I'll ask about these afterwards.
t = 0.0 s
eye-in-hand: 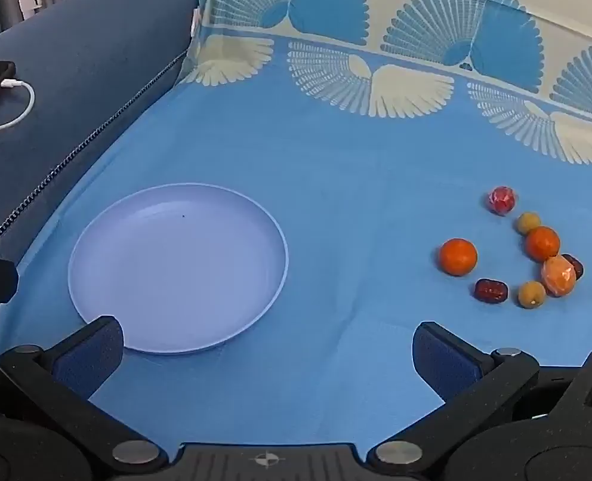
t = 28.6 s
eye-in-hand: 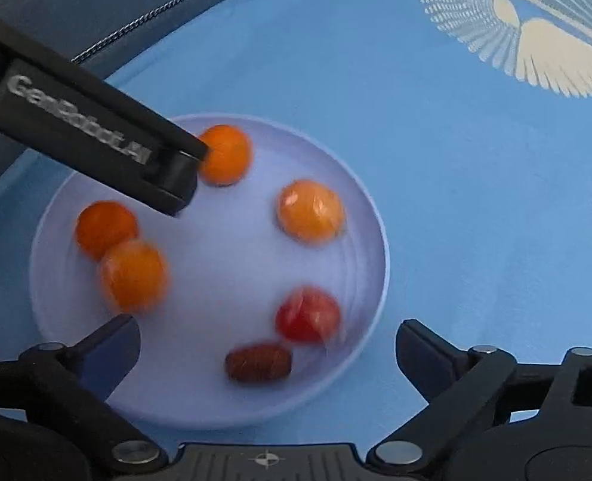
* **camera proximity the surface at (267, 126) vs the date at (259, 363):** date at (259, 363)
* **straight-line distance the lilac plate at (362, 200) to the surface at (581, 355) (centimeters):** 18.4
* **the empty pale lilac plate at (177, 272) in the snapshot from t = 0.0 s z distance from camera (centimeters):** 39.8
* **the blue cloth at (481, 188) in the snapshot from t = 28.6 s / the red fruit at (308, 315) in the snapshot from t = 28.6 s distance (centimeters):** 17.5
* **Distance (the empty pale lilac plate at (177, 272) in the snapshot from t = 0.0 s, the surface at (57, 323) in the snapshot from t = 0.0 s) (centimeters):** 12.1
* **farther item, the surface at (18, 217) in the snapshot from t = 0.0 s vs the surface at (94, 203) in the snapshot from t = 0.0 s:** surface at (94, 203) in the snapshot from t = 0.0 s
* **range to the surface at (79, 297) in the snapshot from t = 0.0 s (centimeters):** 35.0
